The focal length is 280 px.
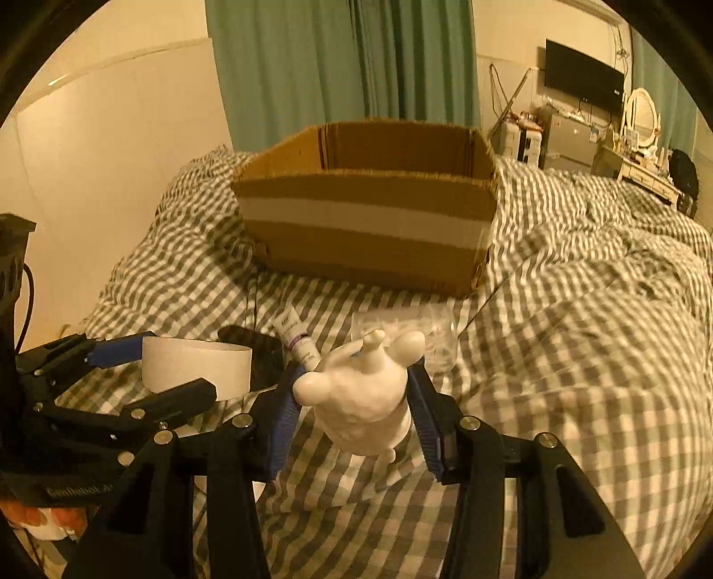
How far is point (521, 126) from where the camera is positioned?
51.93 inches

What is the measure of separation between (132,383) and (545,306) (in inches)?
16.22

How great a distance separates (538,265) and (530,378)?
0.20 meters

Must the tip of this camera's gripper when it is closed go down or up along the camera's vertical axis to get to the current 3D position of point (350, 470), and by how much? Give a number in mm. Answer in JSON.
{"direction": "down", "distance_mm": 78}

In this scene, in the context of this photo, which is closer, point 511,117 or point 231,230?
point 231,230

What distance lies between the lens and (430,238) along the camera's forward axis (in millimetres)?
247

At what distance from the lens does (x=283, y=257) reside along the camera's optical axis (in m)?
0.33

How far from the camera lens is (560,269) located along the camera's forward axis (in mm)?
276

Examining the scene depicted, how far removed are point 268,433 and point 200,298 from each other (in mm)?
271

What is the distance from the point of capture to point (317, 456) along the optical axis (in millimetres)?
172

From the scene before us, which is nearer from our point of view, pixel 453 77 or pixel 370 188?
pixel 370 188

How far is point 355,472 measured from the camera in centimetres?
15.6

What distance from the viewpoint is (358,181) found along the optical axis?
0.22 metres

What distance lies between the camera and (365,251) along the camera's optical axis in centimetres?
28.2

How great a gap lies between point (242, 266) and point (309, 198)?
16.7cm

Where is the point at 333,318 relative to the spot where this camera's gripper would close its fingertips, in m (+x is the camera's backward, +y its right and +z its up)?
(-0.174, -0.026, 0.015)

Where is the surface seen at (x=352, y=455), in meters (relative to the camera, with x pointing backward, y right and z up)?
(-0.170, -0.002, -0.109)

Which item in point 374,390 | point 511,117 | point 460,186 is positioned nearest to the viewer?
point 374,390

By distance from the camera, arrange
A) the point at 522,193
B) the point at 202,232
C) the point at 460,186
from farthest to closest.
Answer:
1. the point at 522,193
2. the point at 202,232
3. the point at 460,186

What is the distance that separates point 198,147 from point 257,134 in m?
0.42

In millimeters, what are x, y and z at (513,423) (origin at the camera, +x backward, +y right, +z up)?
(-124, 88, -69)

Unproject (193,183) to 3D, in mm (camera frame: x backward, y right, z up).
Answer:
(-515, -375, 268)

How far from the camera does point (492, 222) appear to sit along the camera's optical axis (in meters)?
0.22

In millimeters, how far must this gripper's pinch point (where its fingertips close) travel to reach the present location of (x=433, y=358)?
110

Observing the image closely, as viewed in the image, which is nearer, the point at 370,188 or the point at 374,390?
the point at 374,390

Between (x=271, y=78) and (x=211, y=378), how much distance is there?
4.610ft

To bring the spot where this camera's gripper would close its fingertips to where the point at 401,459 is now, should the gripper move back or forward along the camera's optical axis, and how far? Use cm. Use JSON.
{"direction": "forward", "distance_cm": 2.4}
